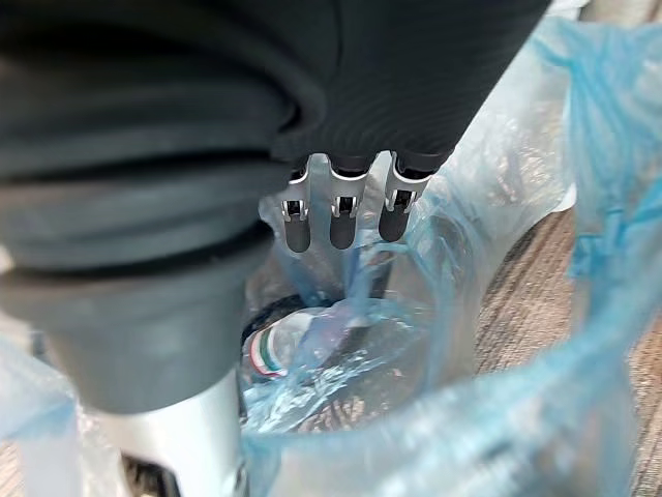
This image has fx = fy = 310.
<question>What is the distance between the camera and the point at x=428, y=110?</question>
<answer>68 millimeters</answer>
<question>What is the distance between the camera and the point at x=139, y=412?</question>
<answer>64 millimeters</answer>
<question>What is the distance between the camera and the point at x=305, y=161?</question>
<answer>105 millimeters</answer>
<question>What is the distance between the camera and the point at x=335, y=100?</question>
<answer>61 millimeters</answer>
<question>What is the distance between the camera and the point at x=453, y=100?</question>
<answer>67 millimeters</answer>
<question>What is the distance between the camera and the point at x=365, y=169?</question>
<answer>132 millimeters</answer>
